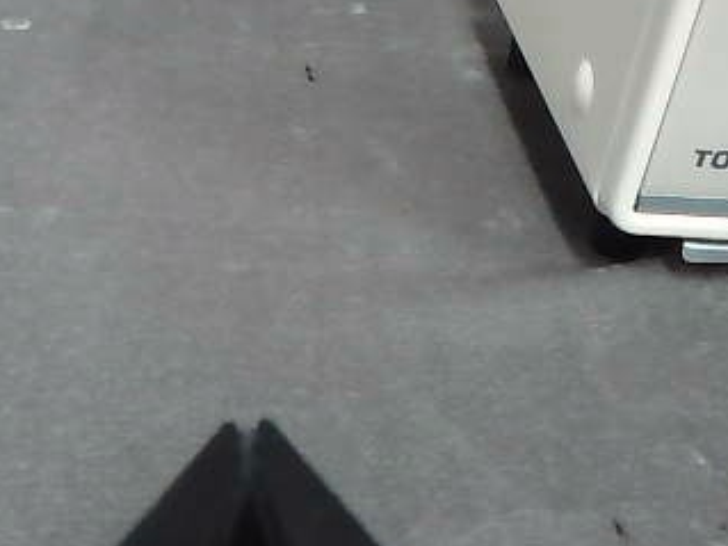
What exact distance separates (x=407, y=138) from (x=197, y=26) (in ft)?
0.449

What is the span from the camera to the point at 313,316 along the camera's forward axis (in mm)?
335

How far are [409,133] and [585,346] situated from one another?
0.453 feet

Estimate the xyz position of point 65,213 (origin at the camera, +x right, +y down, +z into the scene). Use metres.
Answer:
(-0.107, -0.021, 0.362)

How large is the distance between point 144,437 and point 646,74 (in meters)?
0.181

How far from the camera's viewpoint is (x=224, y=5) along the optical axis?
0.527m

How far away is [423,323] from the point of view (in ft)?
1.113

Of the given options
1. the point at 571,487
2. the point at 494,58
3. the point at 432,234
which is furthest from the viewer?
the point at 494,58

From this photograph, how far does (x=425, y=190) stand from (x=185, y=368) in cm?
13.8

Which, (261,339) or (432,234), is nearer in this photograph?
(261,339)

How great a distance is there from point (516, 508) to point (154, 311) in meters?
0.124

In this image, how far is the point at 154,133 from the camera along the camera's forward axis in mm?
415

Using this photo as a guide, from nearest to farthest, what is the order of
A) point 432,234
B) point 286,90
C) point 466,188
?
point 432,234 → point 466,188 → point 286,90

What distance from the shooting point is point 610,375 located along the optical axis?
13.05 inches

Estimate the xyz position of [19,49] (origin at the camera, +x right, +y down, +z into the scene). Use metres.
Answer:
(-0.159, -0.103, 0.462)

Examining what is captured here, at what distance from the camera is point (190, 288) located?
13.28 inches

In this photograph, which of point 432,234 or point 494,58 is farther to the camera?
point 494,58

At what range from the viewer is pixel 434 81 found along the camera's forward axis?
1.590 feet

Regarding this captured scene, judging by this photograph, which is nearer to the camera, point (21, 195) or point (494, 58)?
point (21, 195)

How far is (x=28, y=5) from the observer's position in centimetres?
50.0

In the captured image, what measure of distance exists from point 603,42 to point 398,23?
0.200 m

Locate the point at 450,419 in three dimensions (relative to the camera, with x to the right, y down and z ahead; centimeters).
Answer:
(2.4, 4.2, 30.6)

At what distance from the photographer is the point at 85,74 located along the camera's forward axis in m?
0.448
